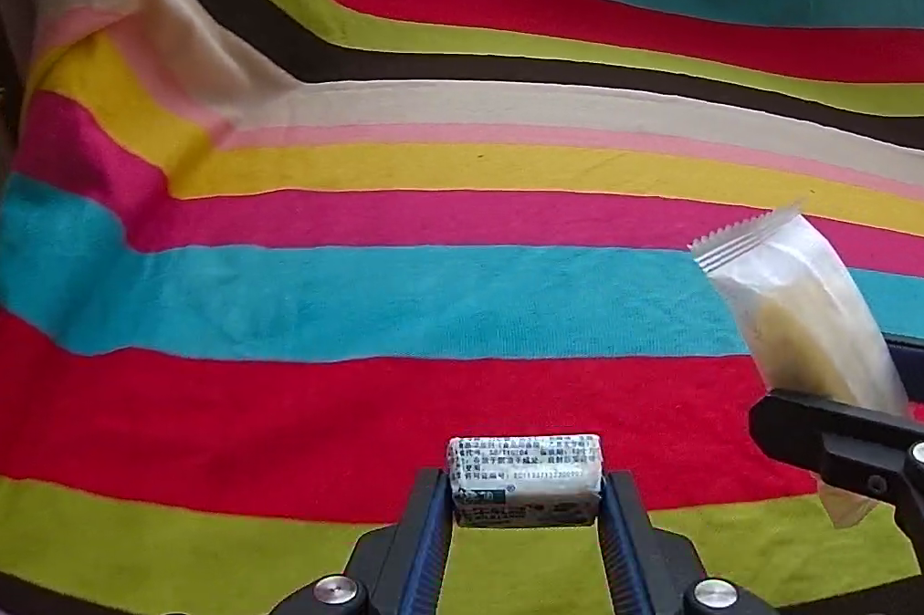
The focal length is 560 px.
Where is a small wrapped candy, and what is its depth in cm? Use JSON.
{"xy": [523, 482], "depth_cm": 11.0}
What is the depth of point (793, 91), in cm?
42.2
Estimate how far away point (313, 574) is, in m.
0.166
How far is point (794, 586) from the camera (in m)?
0.175
